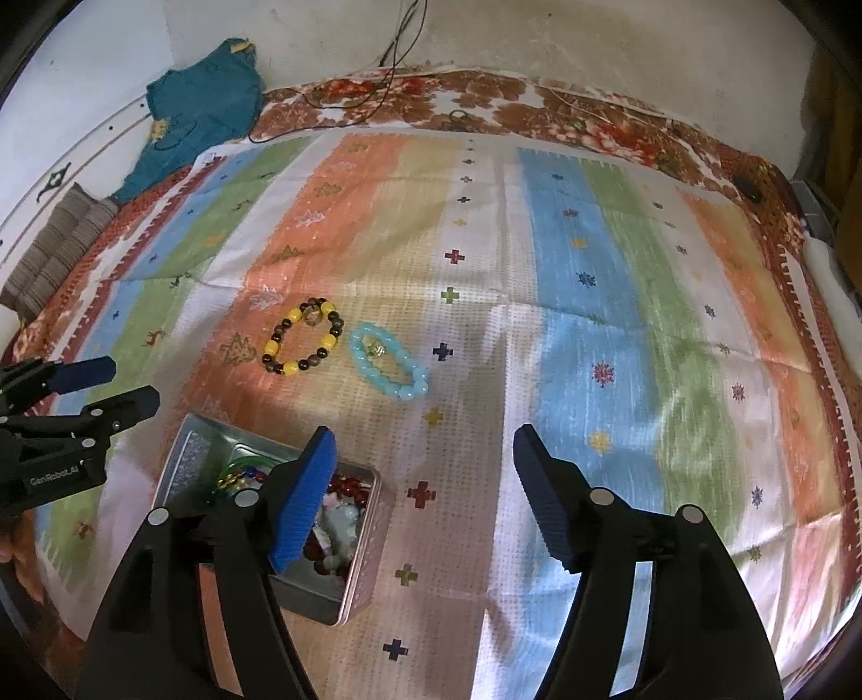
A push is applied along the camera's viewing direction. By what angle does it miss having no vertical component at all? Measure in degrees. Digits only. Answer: 58
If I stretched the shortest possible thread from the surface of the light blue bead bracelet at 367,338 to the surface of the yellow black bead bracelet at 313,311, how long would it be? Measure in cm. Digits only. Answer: 1.2
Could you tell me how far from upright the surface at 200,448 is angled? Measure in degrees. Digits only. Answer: 3
